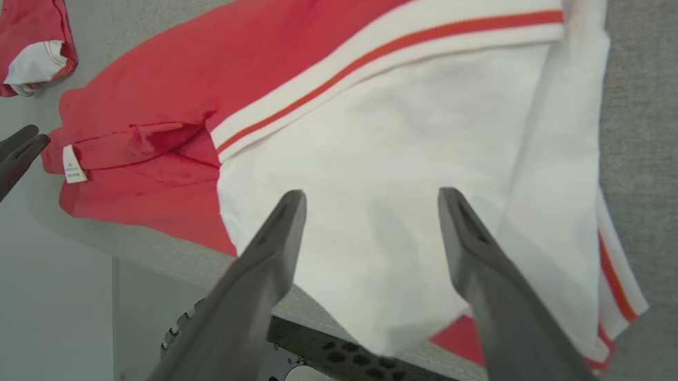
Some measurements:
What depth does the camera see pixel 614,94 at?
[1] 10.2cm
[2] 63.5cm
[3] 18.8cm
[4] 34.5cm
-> [1] 10.2cm
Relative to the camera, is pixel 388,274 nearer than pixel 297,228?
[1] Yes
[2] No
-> [2] No
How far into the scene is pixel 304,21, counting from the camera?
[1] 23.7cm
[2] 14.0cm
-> [2] 14.0cm
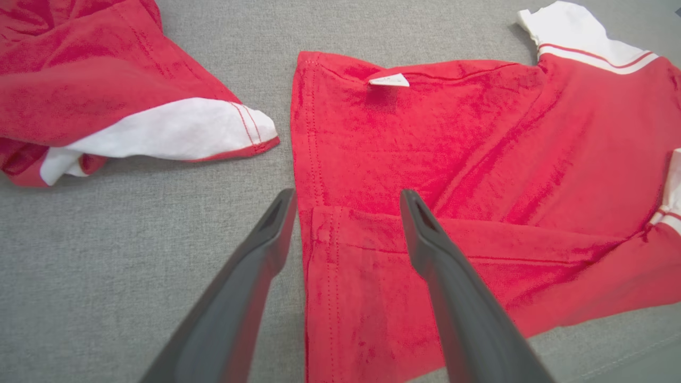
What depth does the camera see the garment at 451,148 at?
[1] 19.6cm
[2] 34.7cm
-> [1] 19.6cm
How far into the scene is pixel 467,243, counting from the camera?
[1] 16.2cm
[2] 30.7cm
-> [1] 16.2cm
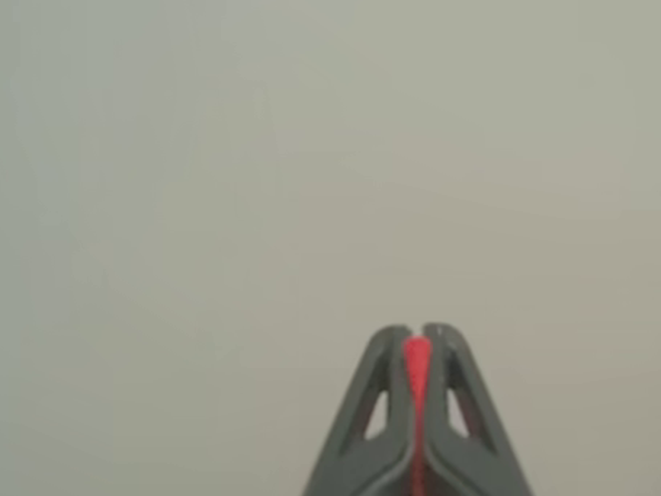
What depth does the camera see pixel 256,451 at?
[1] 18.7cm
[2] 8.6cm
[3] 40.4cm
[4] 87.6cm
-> [3] 40.4cm
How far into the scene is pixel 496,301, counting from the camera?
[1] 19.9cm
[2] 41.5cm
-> [2] 41.5cm
